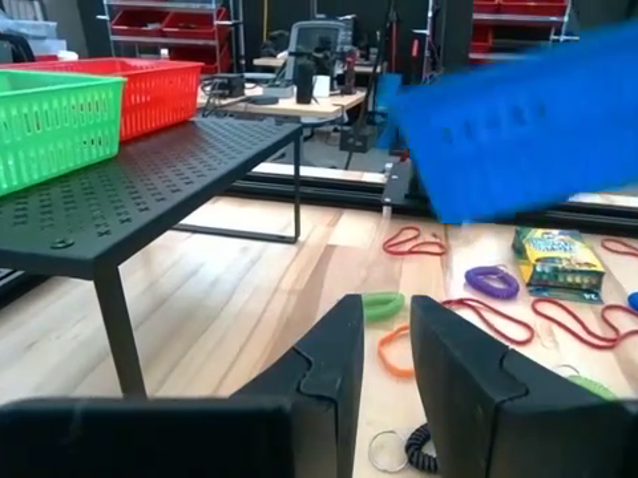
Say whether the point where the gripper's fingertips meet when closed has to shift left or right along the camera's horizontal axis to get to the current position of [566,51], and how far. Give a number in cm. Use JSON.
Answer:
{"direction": "right", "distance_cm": 7.1}

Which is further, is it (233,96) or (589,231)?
(233,96)

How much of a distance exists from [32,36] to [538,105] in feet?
8.850

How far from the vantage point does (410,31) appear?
358.5 centimetres

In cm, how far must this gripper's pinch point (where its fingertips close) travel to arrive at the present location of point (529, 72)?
11.0

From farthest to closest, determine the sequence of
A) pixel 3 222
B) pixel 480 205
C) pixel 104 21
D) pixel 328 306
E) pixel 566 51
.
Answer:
pixel 104 21, pixel 328 306, pixel 3 222, pixel 480 205, pixel 566 51

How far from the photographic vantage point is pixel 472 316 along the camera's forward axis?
1.251ft

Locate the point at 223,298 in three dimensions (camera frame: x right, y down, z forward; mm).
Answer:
(-88, 56, 411)

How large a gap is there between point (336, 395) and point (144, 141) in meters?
0.374

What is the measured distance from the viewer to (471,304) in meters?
0.395

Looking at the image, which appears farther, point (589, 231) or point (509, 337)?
point (589, 231)

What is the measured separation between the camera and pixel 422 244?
511 millimetres

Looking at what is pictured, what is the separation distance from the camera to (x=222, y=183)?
0.995ft

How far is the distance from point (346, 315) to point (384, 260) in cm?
39.2

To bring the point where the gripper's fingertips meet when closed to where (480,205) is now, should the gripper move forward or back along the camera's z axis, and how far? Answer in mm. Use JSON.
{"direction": "forward", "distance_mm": 70}

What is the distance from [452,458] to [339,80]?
240.3 cm

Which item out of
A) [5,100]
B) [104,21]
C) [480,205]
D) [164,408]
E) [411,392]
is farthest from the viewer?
[104,21]

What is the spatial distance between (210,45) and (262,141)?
4.532m

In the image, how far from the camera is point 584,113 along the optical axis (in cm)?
15.6

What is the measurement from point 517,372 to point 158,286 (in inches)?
16.18

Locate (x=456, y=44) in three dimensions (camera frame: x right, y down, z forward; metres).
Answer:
(0.163, -0.229, 0.496)

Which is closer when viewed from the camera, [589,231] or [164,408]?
[164,408]

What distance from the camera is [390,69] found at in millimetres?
3729

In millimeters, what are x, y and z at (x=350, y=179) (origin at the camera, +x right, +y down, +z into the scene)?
(50, -92, 670)

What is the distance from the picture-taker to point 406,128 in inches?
6.78

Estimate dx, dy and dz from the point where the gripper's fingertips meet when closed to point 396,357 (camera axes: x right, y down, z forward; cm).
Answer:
(4.3, 7.3, 22.5)

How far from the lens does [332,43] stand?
2.414 metres
